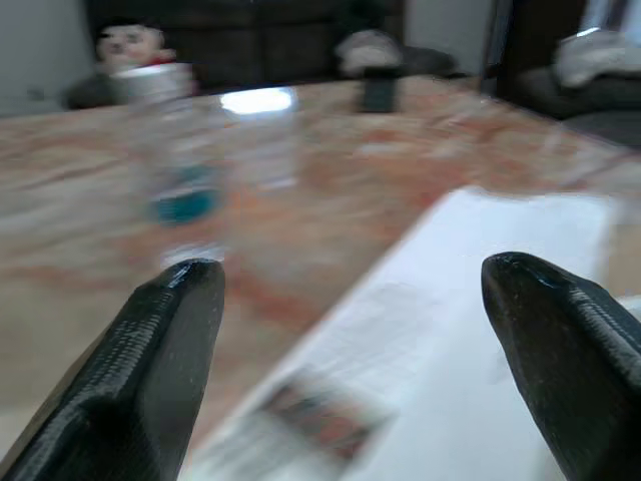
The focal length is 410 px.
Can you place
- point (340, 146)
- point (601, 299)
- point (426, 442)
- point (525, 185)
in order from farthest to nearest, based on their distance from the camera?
point (340, 146)
point (525, 185)
point (426, 442)
point (601, 299)

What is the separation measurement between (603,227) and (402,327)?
0.597 ft

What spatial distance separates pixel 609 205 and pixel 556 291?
290 millimetres

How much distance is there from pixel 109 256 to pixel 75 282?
0.030 metres

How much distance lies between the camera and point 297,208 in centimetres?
35.1

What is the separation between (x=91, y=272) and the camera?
28.2 centimetres

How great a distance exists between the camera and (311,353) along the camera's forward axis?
0.188m

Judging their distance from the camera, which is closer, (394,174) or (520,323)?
(520,323)

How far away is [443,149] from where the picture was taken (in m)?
0.469

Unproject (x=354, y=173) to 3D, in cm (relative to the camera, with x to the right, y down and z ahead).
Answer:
(3.1, -6.7, 41.4)

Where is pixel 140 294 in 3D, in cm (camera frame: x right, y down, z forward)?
(-3.3, 1.0, 7.3)

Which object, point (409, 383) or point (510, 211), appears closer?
point (409, 383)

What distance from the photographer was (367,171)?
416mm

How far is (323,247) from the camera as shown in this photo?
30.2cm

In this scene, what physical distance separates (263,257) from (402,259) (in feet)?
0.339

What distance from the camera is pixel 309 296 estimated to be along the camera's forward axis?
25.5 cm

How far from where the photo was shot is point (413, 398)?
156mm

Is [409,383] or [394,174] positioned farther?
[394,174]

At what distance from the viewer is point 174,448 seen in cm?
7.0

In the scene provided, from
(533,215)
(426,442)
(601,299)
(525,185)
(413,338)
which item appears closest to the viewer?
(601,299)

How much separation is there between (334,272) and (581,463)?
21.4 centimetres

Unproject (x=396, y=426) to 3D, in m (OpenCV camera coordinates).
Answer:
(0.026, 0.068, 0.147)
